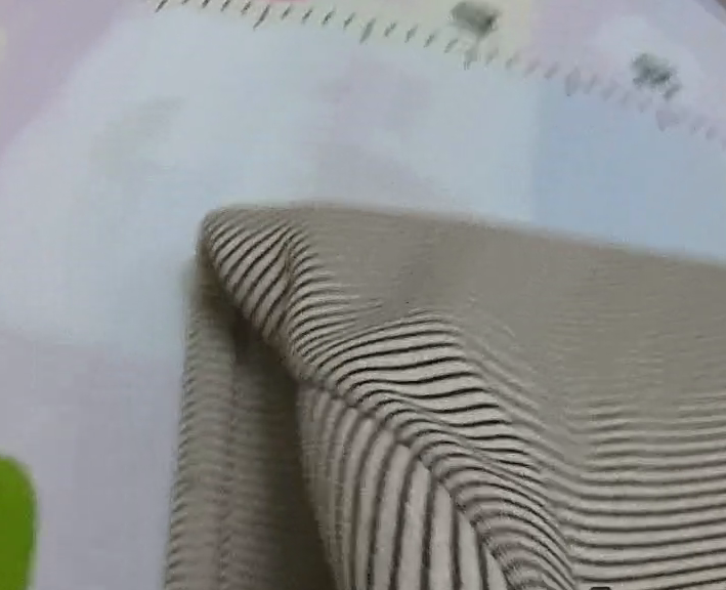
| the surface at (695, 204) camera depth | 316 millimetres |
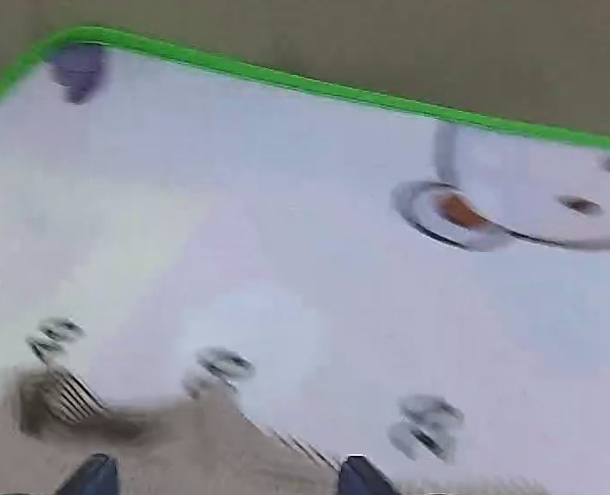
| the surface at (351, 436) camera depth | 268 millimetres |
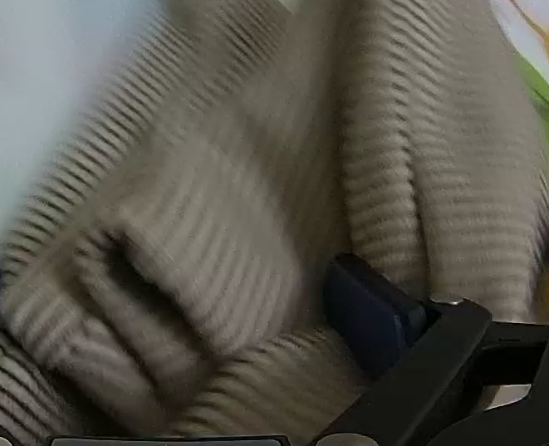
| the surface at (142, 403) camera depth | 137 millimetres |
